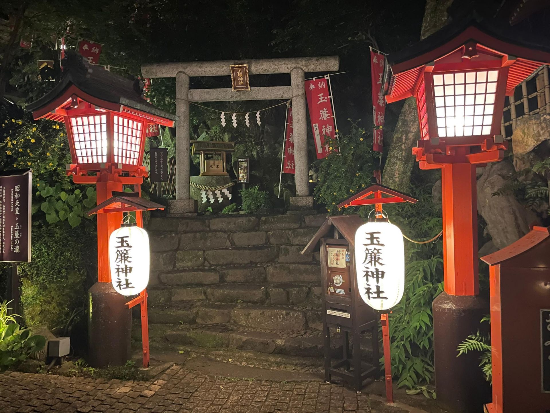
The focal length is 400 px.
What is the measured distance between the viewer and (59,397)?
17.5ft

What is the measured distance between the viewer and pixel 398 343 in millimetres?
5789

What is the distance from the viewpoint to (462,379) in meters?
4.54

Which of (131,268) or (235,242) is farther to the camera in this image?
(235,242)

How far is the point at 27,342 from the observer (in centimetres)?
615

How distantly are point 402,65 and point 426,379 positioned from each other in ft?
13.4

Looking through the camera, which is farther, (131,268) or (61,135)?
(61,135)

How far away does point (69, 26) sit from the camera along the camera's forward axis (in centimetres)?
1112

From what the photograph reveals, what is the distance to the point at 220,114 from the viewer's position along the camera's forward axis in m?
14.4

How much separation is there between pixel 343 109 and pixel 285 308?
9.15 m

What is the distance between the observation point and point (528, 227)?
5477mm

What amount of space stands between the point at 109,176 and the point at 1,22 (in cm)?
569

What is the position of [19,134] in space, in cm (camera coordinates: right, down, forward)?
(-523, -148, 823)

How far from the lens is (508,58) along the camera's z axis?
4043mm

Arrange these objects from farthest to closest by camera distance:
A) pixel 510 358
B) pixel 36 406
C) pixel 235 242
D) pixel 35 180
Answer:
pixel 235 242 → pixel 35 180 → pixel 36 406 → pixel 510 358

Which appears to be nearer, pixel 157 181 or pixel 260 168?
pixel 157 181

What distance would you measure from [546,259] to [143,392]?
506cm

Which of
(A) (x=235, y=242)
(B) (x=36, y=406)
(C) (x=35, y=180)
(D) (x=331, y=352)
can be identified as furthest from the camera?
(A) (x=235, y=242)

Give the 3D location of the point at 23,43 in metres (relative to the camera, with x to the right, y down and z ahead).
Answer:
(-6.95, -4.50, 11.14)

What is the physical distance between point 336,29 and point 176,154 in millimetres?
5860

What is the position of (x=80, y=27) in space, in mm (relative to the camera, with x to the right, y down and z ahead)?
(-5623, -5155, 11625)

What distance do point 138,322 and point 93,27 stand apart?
840 cm

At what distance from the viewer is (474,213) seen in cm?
466
